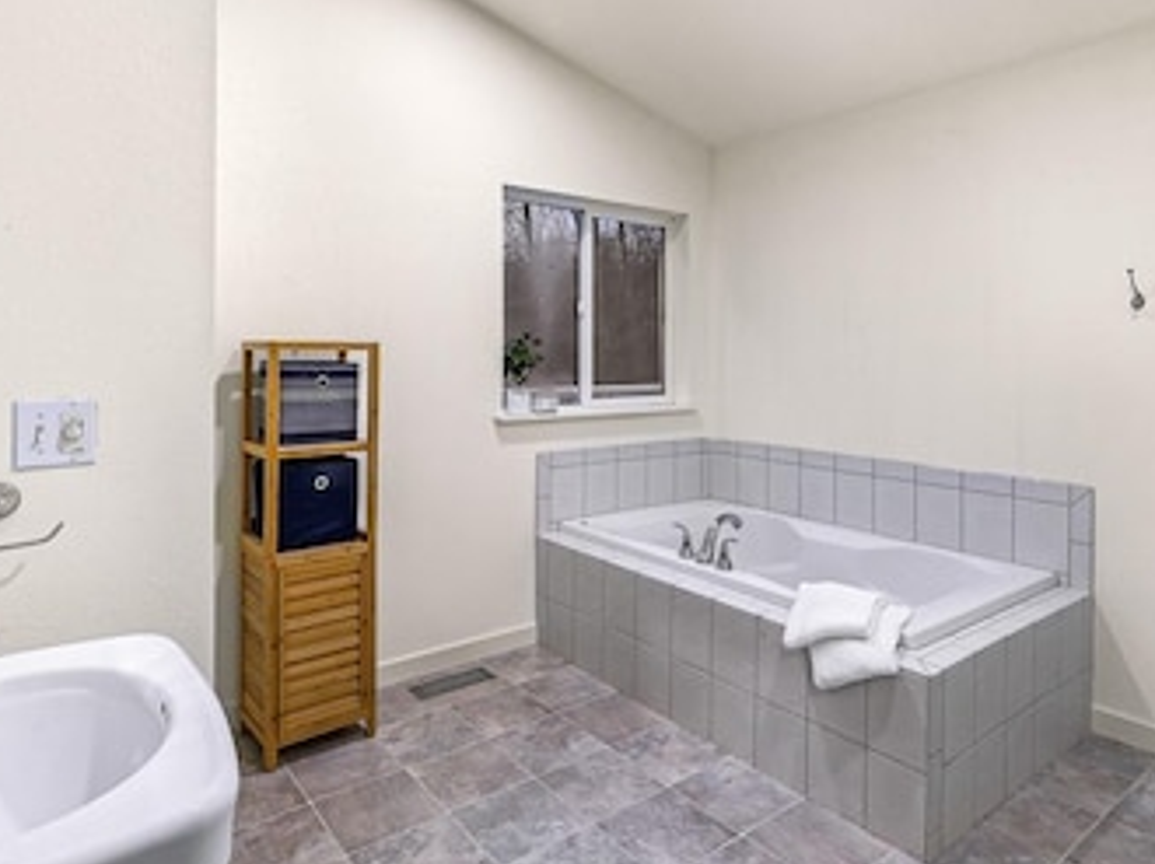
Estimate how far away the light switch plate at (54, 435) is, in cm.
130.4
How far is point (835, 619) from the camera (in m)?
2.203
